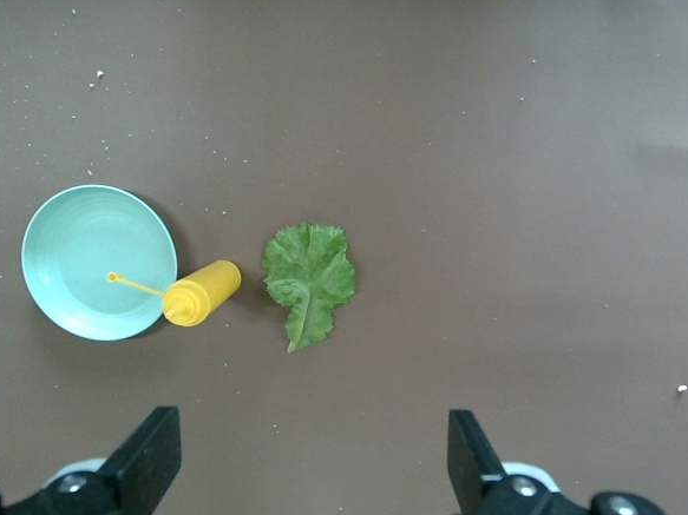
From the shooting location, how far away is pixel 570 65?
0.546 meters

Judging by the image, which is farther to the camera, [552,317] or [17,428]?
[17,428]

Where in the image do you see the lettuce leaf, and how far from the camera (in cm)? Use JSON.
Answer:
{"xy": [308, 282], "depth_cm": 57.8}

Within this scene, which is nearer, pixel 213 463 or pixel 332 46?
pixel 332 46

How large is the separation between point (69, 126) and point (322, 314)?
0.400m

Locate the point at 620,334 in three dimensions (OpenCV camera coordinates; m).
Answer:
(0.362, 0.100, 0.590)

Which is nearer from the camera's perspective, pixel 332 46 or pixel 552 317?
pixel 332 46

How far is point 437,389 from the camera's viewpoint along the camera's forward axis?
60.8cm

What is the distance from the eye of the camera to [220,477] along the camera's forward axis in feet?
2.089

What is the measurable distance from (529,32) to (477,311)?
13.77 inches

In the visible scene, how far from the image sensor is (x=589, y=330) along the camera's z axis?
591mm

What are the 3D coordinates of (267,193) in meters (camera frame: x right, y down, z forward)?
(-0.097, -0.081, 0.580)

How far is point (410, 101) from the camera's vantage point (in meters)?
0.558

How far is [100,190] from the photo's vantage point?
56.5cm

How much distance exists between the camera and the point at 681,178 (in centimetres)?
56.0

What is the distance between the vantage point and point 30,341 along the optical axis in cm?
61.8

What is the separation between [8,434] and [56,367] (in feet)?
0.407

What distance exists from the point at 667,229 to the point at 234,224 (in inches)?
21.70
